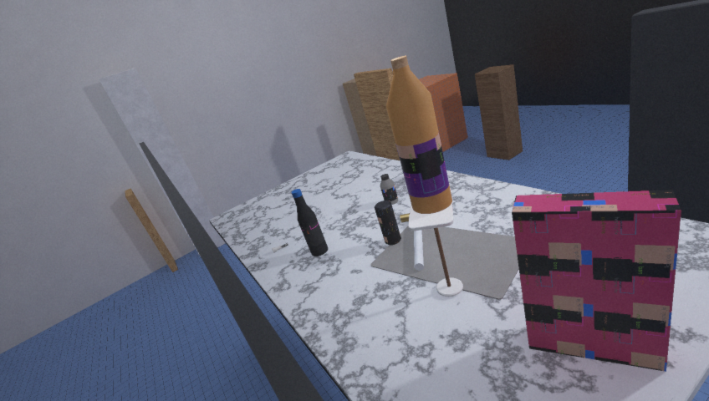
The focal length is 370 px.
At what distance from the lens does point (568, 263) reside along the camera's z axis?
1.874 ft

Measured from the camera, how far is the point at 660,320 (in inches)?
21.67

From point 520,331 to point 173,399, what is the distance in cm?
186.9

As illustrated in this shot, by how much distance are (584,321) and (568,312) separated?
0.091 feet

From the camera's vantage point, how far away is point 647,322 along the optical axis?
1.841ft

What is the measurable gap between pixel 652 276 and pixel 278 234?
1.168 meters

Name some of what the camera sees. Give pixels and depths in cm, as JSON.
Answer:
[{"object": "box", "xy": [599, 273], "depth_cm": 55.7}, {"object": "bottle", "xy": [309, 225], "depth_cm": 116.4}, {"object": "can", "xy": [387, 222], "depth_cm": 109.8}]

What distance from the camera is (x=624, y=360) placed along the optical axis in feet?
2.015

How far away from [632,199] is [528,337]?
0.314 meters

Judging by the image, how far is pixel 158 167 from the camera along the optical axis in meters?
0.966

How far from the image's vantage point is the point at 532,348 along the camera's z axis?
692 mm

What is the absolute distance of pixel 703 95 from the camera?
1396 millimetres

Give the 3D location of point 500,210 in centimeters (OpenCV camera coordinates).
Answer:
(45.2, 3.0, 113.9)

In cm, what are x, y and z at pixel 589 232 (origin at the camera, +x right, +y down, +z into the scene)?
(34.0, 4.7, 53.2)

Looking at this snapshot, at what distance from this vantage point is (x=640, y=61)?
1509 mm

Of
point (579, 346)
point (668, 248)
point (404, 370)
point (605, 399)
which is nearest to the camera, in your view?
point (668, 248)

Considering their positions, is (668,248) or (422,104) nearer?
(668,248)

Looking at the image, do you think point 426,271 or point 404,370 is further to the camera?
point 426,271
